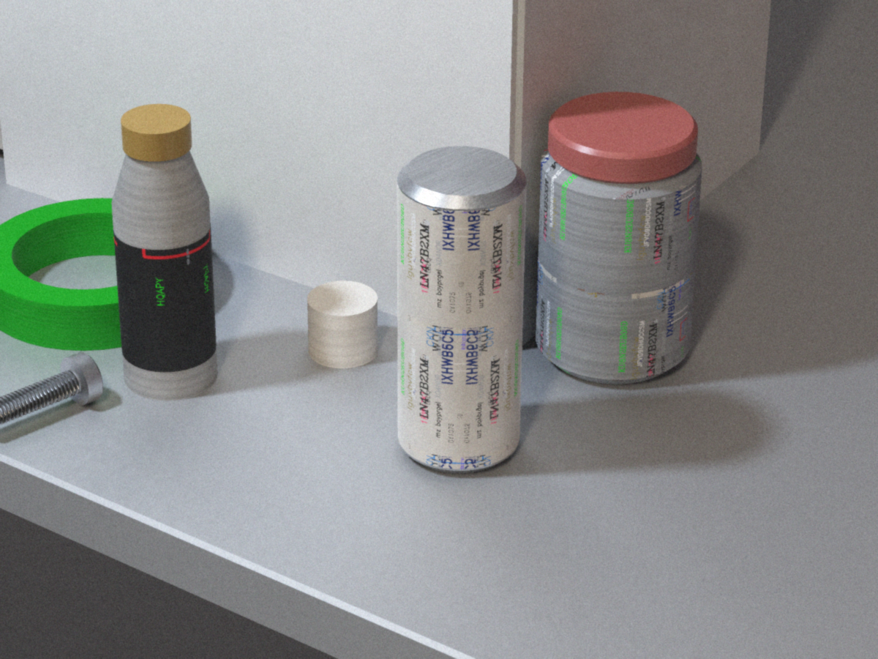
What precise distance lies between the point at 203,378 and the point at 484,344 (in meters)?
0.153

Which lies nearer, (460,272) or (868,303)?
(460,272)

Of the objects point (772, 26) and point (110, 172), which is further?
point (772, 26)

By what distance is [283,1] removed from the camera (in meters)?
1.124

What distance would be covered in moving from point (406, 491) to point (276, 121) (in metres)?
0.212

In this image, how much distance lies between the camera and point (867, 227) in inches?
49.19

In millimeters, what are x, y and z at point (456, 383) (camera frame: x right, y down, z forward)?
(7, 22, 1027)

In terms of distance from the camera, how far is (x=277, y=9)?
1.128 meters

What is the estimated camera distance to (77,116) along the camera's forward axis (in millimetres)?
1233

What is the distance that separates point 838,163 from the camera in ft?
4.302

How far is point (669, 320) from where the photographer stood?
110.4 cm

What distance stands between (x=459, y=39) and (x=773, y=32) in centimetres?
43.0

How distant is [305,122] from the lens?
3.770 feet

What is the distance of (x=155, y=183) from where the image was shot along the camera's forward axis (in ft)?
3.458

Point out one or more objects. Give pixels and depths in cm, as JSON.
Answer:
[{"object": "can", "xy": [460, 307], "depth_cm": 100.9}, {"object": "cylinder", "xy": [342, 324], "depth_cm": 111.7}]

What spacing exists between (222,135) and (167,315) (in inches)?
5.30

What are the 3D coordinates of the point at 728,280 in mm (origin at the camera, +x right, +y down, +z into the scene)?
(141, -24, 1201)

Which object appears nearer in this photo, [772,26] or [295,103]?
[295,103]
